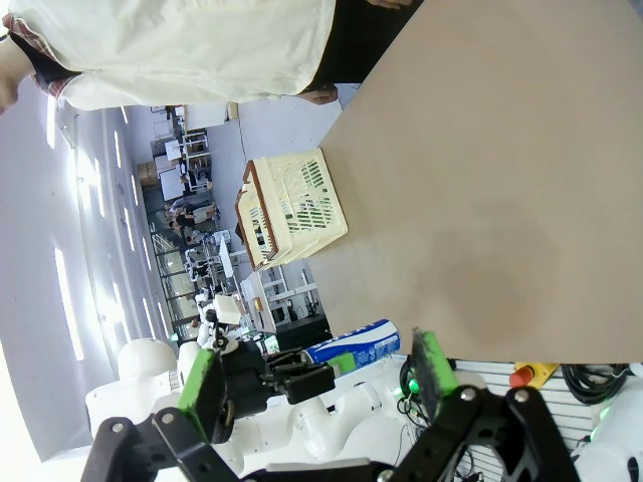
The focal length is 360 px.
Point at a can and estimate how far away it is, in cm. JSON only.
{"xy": [358, 348], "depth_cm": 45.7}
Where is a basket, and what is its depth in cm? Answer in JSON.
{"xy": [288, 210], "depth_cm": 90.9}
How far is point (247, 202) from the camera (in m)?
1.183
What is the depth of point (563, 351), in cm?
43.2
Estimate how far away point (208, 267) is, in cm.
546.3
